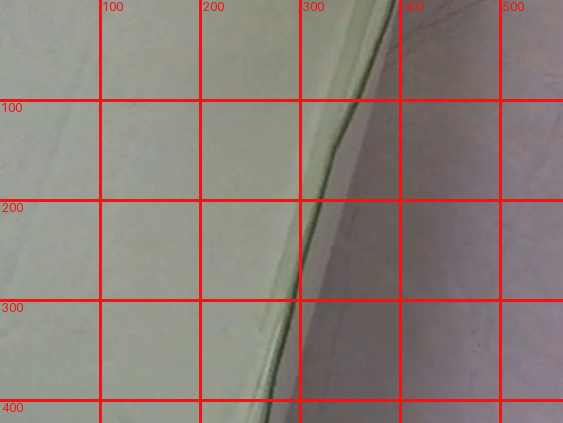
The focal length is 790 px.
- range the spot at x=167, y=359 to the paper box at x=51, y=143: 3.6 cm.
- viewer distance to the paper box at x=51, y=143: 11.9 cm.
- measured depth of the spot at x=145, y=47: 11.6 cm.
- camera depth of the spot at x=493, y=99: 9.9 cm.
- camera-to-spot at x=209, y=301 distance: 10.7 cm.
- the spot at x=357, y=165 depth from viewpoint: 10.4 cm.
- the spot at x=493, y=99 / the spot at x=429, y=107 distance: 0.9 cm.
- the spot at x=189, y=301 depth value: 10.8 cm.
